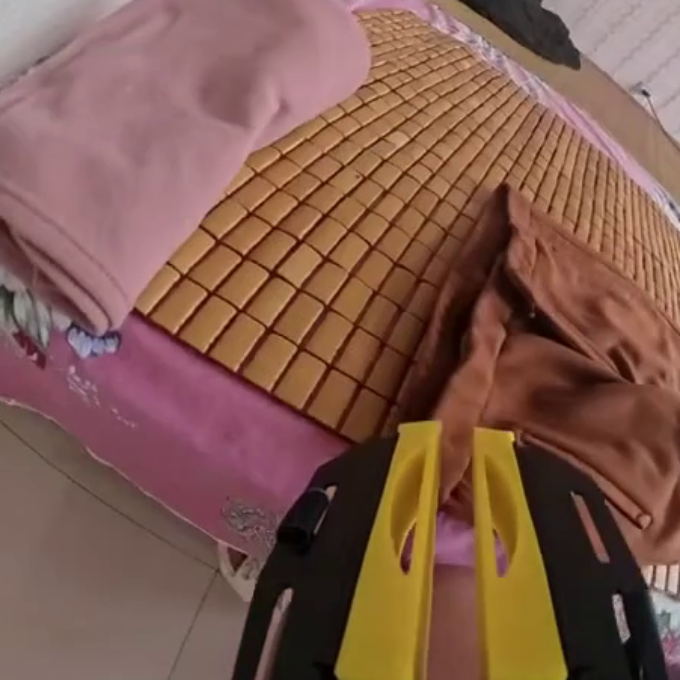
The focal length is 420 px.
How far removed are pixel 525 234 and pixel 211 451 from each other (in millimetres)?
393

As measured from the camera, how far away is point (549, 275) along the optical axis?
0.439m

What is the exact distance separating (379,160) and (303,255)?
0.186 metres

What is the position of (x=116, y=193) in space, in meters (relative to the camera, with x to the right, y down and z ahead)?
(-0.151, -0.099, 0.266)

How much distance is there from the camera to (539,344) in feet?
1.181

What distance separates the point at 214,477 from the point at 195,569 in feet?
1.674

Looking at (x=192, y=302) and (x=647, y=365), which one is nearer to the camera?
(x=192, y=302)

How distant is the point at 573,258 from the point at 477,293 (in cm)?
21.1

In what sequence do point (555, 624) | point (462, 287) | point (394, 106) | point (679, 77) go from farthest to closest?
point (679, 77), point (394, 106), point (462, 287), point (555, 624)

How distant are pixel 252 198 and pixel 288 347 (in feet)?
0.516

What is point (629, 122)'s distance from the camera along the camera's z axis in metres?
1.221

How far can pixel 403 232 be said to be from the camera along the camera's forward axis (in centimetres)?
42.9

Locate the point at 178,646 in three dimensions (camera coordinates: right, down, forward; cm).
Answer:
(-32.9, 51.4, 62.3)

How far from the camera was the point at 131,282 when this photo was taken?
0.892 ft

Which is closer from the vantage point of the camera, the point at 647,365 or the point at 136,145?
the point at 136,145

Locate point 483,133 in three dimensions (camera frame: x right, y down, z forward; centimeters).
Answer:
(20.7, -34.0, 62.5)

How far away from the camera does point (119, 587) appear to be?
64.4 cm

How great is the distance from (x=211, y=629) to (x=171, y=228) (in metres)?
0.697

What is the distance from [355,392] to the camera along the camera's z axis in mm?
322

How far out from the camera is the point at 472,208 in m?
0.496

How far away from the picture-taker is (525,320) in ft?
1.256

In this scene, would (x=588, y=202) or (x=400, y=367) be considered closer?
(x=400, y=367)

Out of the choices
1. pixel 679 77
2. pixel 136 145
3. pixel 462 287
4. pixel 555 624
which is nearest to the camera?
pixel 555 624
